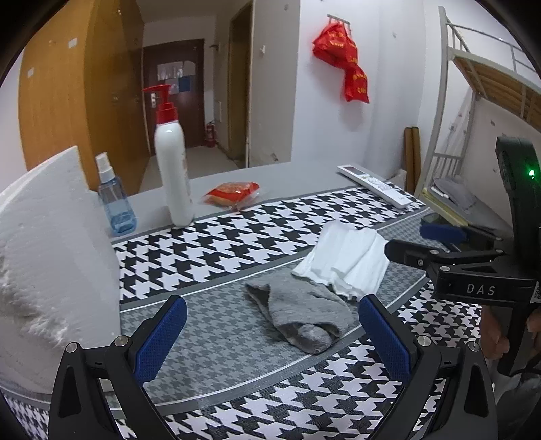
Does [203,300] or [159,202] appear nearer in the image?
[203,300]

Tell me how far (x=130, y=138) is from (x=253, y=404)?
255.2 cm

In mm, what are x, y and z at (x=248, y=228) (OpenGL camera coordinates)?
(-33, 10, -285)

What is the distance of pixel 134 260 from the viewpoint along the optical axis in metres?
0.226

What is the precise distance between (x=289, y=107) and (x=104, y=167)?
124.9 cm

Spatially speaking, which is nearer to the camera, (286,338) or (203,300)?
(286,338)

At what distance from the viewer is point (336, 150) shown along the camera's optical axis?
1.437m

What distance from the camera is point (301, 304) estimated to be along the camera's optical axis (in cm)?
16.6

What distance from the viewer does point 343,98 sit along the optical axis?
1.178 m

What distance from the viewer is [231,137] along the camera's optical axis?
2507 mm

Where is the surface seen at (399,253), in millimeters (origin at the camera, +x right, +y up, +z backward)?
(101, -14, -143)

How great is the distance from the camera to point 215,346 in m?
0.156

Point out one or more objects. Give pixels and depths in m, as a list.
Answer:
- pump bottle (171, 162): 0.224 m
- houndstooth-covered worktop (237, 234): 0.275 m
- grey cloth (298, 315): 0.153 m

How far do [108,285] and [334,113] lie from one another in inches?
60.17

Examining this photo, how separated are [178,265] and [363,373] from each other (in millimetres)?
224

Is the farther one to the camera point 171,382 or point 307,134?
point 307,134

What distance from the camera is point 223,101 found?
7.925 feet

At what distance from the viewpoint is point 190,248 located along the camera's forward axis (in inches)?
9.80
